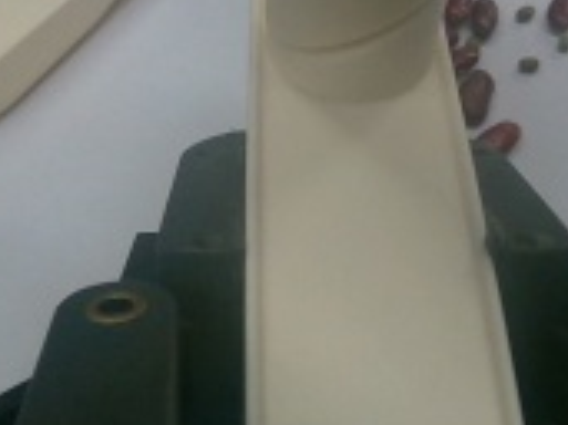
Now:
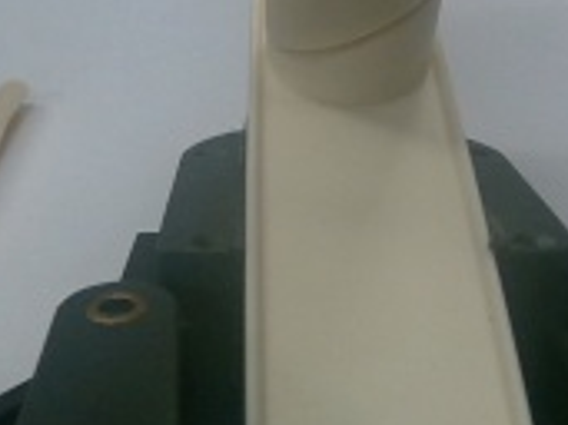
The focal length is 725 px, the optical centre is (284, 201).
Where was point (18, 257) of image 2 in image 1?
[89, 118]
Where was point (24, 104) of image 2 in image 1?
out of view
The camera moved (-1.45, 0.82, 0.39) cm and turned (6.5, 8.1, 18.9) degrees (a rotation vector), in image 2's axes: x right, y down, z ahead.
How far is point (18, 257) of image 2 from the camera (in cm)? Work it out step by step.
In image 1: (89, 118)
Lens distortion: small
With the camera's turn undone = (89, 118) rotated by (-6.5, -8.1, -18.9) degrees = (-28, 285)
Shift in x = -28 - 18 = -46 px
Pixels from centre = -28 - 284 = -312 px
Depth = (focal length * move right - pixels from centre * move ahead) / shift = (725 * (-1.45) - (-312) * 0.39) / (-46) = (-1051.25 - (-121.68)) / (-46) = -929.57 / (-46) = 20.2 cm
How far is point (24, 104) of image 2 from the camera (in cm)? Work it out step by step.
In image 1: out of view, so can't triangulate
Estimated depth: about 25.3 cm
